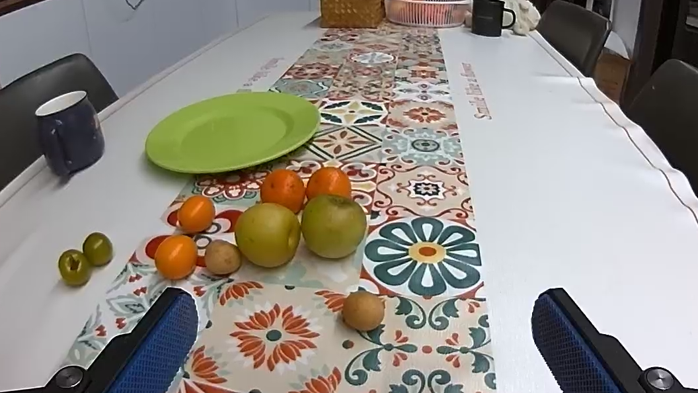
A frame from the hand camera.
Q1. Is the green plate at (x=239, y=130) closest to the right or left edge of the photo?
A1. left

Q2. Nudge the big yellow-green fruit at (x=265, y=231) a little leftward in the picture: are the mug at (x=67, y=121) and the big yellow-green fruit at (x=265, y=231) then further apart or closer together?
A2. closer together

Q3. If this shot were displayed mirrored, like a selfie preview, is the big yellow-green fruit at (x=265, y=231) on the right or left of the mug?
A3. left

